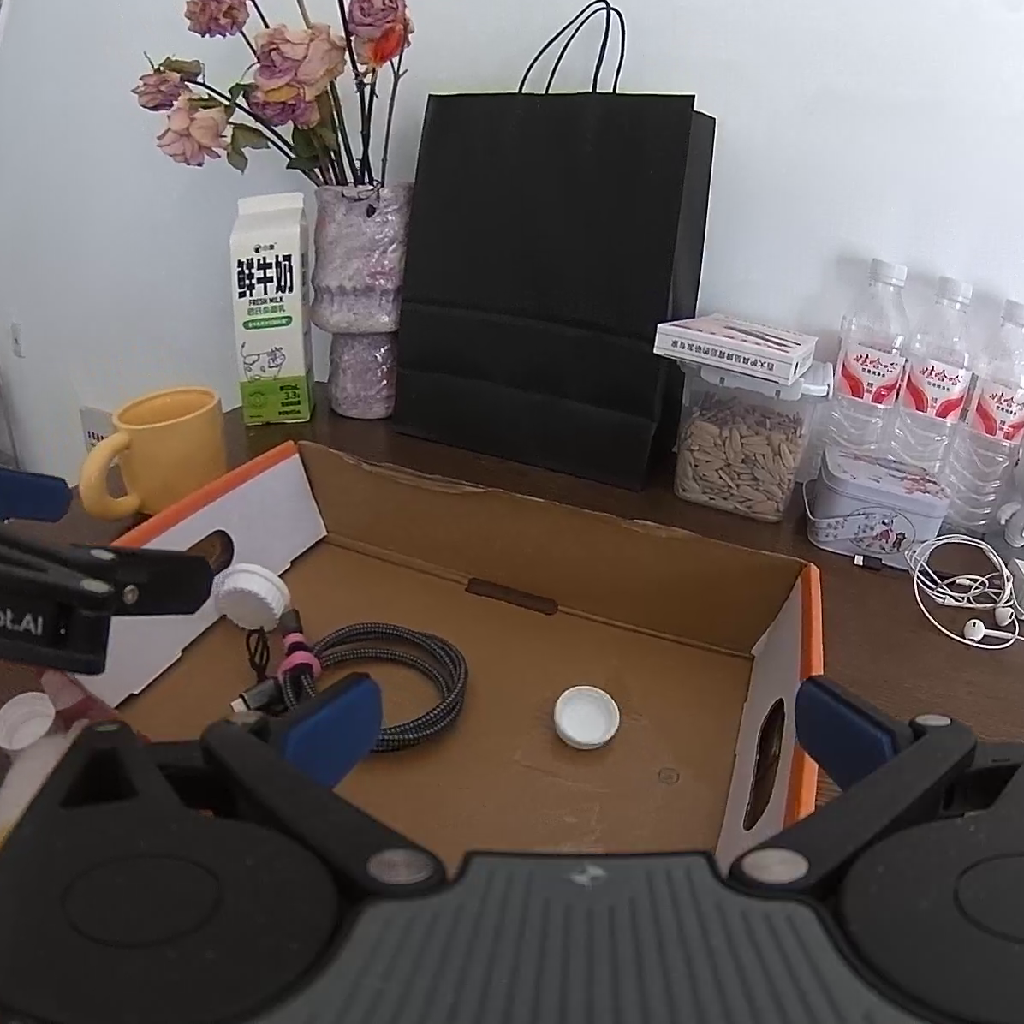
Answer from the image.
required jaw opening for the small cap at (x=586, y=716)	33 mm
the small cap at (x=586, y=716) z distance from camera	294 mm
